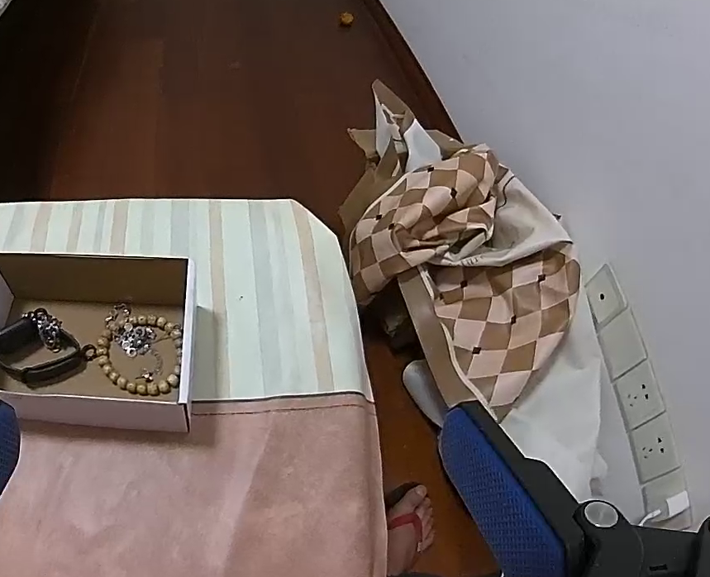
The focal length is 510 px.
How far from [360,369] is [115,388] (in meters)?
0.21

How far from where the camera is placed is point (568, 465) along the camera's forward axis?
2.231ft

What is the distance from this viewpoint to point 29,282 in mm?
370

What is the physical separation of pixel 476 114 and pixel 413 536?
0.92 metres

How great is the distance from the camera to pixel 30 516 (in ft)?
0.98

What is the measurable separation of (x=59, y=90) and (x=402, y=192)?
40.19 inches

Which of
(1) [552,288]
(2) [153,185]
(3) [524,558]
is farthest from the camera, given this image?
(2) [153,185]

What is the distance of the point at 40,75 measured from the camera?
118.7 cm

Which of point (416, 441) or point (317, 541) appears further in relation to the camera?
point (416, 441)

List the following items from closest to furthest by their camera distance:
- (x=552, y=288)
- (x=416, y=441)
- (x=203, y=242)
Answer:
(x=203, y=242) → (x=552, y=288) → (x=416, y=441)

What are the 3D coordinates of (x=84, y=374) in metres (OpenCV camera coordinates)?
(-0.218, 0.074, 0.373)

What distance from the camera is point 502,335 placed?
31.20 inches

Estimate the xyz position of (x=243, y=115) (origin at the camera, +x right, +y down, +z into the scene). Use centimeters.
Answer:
(-27.9, -45.1, 125.1)

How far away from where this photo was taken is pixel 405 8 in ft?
4.74

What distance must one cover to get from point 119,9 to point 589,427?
6.008 feet

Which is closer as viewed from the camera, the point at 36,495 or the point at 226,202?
the point at 36,495

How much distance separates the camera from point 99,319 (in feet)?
1.32

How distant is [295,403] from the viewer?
0.41 metres

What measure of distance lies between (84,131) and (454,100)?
957 mm

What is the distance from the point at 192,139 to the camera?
1165 mm

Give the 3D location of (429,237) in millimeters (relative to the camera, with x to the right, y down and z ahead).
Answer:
(120, -79, 805)

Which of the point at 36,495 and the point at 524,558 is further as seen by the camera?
the point at 36,495

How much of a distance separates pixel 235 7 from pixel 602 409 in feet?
5.42
